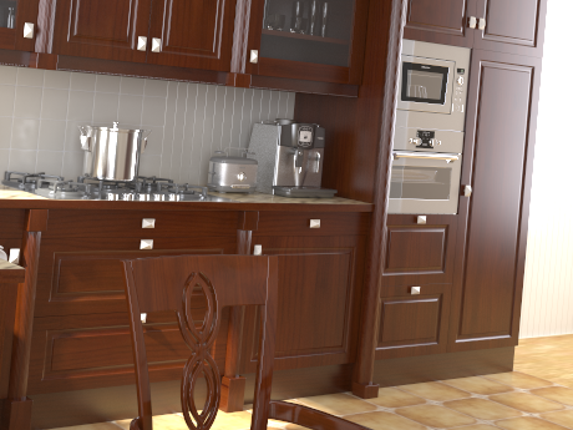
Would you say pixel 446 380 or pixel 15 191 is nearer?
pixel 15 191

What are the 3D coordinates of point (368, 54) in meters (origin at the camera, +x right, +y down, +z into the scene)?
(0.36, -0.70, 4.75)

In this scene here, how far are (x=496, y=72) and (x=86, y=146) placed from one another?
2024 mm

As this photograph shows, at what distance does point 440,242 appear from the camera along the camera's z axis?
5041 millimetres

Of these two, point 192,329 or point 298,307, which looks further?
point 298,307

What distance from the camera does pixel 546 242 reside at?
6429 mm

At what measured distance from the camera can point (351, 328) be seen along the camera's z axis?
188 inches

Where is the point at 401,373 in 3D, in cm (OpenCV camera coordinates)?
(51, 69, 502)

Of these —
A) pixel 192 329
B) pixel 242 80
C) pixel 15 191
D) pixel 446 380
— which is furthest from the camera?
pixel 446 380

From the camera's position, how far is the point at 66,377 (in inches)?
156

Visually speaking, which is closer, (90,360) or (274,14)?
(90,360)

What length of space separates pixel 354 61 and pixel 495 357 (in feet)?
5.42

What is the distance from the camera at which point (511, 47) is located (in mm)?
5169

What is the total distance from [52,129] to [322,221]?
3.80 ft

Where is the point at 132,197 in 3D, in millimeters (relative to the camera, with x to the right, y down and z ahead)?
(-560, -65, 4023)

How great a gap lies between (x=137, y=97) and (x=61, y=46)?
30.7 inches

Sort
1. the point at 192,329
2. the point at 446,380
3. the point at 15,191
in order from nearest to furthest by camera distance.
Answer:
the point at 192,329 → the point at 15,191 → the point at 446,380

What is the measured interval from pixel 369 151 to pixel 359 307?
66 centimetres

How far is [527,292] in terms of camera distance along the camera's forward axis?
6.38m

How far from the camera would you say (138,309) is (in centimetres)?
186

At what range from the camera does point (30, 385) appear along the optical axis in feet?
12.7

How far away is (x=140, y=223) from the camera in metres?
4.04

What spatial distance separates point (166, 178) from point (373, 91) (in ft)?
3.18
